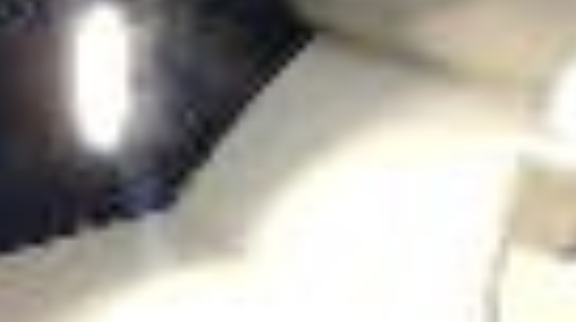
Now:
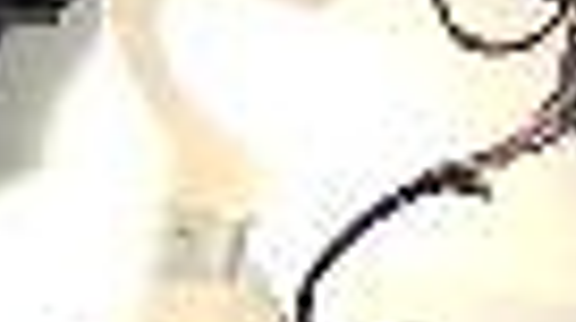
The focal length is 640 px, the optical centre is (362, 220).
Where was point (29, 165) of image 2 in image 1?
[234, 250]
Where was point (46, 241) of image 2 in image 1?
out of view
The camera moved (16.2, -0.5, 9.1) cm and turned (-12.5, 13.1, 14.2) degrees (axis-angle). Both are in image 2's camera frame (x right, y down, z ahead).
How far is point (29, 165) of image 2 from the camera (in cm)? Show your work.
In image 1: (234, 250)
Lens distortion: too large to triangulate
Depth by eye: about 232.2 cm
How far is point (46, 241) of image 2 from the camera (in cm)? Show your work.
In image 1: out of view, so can't triangulate
Depth by eye: about 203.8 cm
